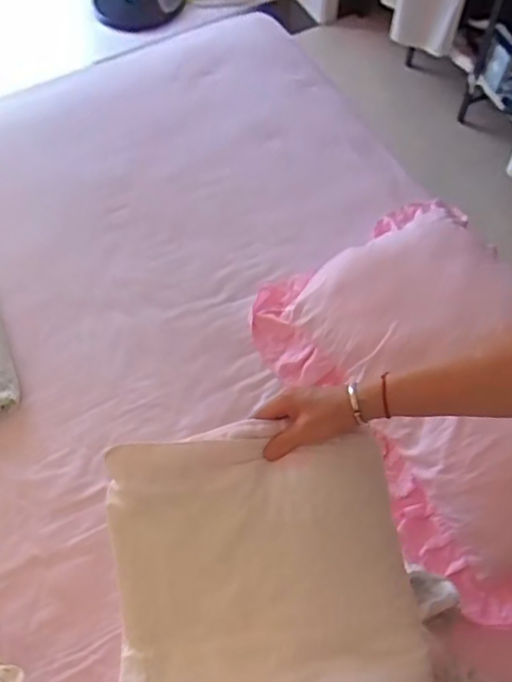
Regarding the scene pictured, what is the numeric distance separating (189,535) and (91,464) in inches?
18.27

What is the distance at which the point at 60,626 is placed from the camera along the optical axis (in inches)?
29.52

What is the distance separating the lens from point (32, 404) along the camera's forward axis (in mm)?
1022

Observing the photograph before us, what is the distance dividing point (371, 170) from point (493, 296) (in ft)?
1.495

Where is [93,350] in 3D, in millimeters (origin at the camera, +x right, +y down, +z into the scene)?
(-333, 39, 1113)

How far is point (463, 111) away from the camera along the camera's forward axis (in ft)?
7.300

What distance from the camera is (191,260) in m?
1.236

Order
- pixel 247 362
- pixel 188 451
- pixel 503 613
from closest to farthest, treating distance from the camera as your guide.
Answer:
pixel 188 451, pixel 503 613, pixel 247 362

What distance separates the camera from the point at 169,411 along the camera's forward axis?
1.015 metres

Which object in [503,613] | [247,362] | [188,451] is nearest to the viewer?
[188,451]

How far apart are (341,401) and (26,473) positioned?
0.640 metres

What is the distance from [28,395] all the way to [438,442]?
760 millimetres

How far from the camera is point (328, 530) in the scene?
52.8cm

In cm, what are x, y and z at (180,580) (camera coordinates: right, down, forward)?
(-8.4, 26.1, 52.4)

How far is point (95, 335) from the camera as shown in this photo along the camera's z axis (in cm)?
112.1

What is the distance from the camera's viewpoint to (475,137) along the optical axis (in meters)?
2.159

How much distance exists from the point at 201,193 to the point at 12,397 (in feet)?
2.010

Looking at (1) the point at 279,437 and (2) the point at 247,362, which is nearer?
(1) the point at 279,437

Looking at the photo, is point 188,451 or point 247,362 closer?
point 188,451

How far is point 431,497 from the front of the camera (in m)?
0.857

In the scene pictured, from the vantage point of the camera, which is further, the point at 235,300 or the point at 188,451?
the point at 235,300

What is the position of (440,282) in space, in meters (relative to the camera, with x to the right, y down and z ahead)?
(0.317, -0.072, 1.033)

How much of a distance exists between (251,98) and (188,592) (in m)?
1.227
